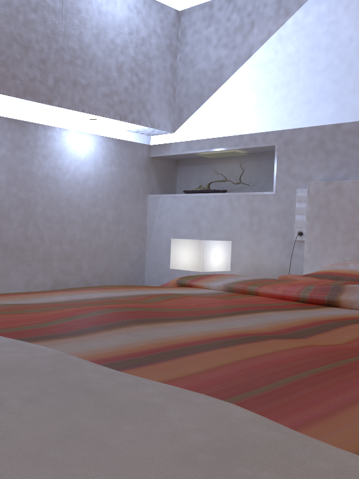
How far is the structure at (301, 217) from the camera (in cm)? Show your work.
Endpoints: (301, 188), (299, 240)
Physical span ≈ 28.9 cm
Apparent span = √((301 − 299)² + (240 − 188)²) = 52 px
Focal length ≈ 550 px
Depth = focal length × physical span / apparent span = 550 × 28.9 / 52 = 305.7 cm
